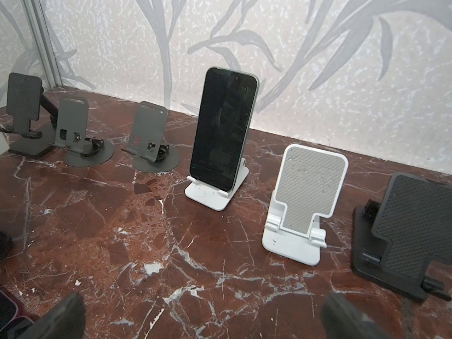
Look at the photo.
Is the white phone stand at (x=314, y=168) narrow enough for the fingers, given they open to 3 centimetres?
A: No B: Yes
A
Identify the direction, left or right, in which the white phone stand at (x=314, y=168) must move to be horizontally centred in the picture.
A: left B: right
A
